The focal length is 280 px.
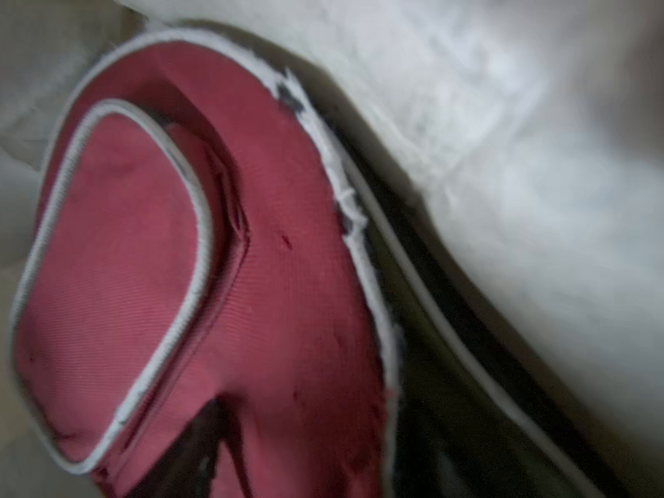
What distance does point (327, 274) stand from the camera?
71 millimetres

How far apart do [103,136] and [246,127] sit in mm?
55

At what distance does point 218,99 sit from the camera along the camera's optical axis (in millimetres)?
79

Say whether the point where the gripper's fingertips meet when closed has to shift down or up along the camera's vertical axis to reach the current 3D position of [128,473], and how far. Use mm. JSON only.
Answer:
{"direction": "down", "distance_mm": 30}

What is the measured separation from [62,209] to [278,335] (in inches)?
3.91

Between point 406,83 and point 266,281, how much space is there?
0.057 m

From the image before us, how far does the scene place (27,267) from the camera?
0.369 feet

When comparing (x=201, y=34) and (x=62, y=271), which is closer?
(x=201, y=34)

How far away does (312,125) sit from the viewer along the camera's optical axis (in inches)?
2.75

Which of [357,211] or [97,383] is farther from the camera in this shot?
[97,383]

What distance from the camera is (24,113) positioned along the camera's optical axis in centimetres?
11.3

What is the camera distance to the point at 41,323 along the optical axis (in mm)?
111

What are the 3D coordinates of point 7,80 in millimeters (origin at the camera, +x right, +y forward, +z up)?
(-132, 104, 64)

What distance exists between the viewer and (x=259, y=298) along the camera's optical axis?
0.079 metres

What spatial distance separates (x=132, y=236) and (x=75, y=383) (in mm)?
66

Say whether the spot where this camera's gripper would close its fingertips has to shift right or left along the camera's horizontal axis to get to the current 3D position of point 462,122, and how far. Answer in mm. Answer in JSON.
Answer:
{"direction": "right", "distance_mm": 33}

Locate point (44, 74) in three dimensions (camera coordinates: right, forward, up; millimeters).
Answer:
(-122, 110, 69)

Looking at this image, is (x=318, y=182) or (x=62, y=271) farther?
(x=62, y=271)

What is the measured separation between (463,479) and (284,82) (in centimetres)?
9.7

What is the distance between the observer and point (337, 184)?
0.228ft

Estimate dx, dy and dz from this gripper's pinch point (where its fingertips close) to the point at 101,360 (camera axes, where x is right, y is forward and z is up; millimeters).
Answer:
(-78, 1, 13)

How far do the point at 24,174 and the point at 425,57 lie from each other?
0.183 meters

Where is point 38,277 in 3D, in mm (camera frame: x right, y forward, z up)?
(-126, 110, -11)

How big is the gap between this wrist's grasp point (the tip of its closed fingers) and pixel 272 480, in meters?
0.023

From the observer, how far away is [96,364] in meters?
0.097
